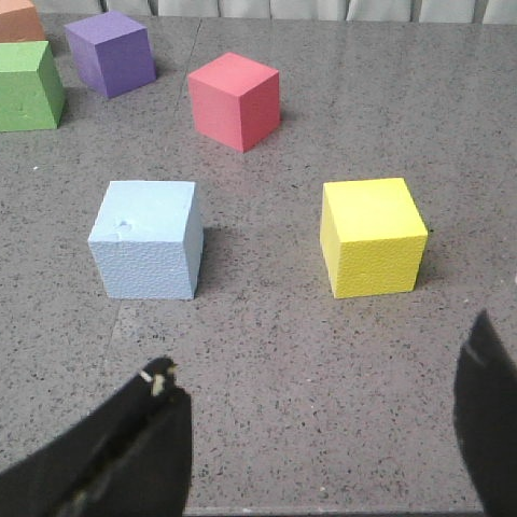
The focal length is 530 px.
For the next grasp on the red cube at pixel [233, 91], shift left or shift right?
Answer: For the red cube at pixel [233, 91], it's left.
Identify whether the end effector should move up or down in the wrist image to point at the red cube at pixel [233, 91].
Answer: It has to go up to point at the red cube at pixel [233, 91].
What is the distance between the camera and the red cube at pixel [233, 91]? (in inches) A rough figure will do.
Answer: That's 18 inches.
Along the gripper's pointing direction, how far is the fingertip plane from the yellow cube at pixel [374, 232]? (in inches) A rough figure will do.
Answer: Around 9 inches forward.
